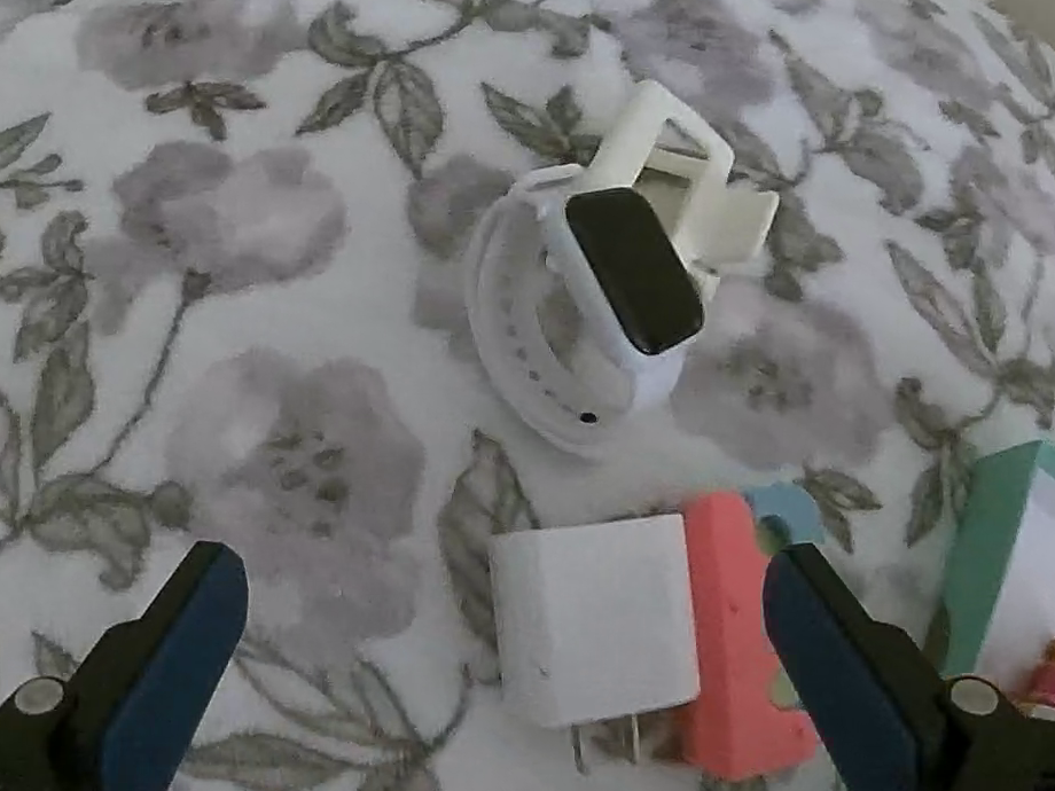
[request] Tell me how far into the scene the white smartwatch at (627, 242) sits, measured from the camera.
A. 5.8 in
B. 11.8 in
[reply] A. 5.8 in
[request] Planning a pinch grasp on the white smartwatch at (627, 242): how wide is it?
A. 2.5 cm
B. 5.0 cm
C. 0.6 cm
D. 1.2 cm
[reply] B. 5.0 cm
